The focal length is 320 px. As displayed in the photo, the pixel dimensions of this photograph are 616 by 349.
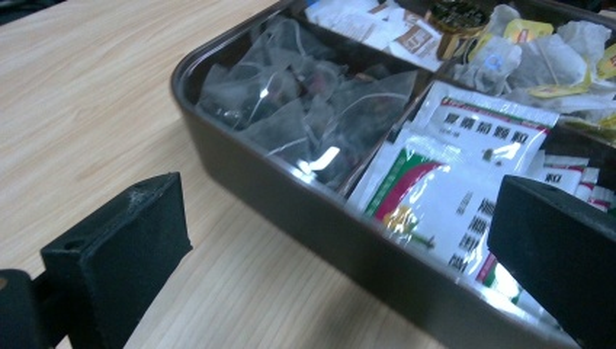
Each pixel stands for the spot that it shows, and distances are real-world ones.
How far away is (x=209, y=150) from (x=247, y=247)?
0.06m

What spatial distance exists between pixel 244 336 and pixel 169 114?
0.18m

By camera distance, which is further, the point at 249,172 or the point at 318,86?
the point at 318,86

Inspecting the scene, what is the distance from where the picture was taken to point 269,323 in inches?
6.43

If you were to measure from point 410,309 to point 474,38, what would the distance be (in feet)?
0.69

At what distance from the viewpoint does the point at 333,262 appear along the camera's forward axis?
6.92 inches

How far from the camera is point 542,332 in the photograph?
104 millimetres

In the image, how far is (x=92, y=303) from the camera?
5.6cm

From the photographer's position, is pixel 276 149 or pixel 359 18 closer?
pixel 276 149

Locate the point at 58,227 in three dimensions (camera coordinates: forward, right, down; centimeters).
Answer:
(19.4, -15.5, 3.3)

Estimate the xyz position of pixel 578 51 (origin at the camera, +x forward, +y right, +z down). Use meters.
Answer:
(0.215, 0.186, -0.084)

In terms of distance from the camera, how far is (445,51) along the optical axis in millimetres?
265

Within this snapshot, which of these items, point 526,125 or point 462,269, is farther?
point 526,125

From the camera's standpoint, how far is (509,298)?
128 mm

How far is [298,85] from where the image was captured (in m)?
0.19

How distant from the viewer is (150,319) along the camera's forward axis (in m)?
0.16

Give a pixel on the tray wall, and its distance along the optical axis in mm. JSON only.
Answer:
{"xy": [291, 211], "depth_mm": 167}

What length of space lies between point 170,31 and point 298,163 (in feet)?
0.85
